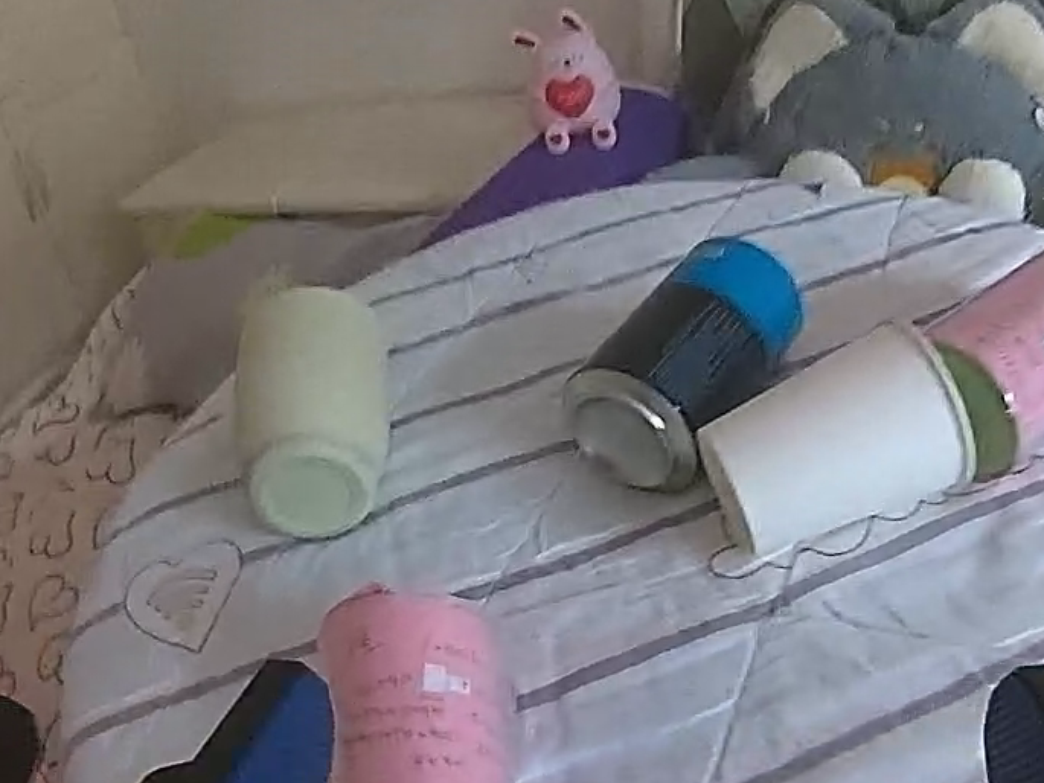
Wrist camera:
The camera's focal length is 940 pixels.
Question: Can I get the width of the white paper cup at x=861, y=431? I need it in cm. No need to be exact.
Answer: 6 cm

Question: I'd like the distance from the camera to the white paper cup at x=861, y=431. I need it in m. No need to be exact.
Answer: 0.33 m from the camera.

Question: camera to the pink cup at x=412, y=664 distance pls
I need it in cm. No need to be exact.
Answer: Close to 27 cm.

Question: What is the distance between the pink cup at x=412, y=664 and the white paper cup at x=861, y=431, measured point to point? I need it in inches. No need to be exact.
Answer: About 7 in, straight-line.

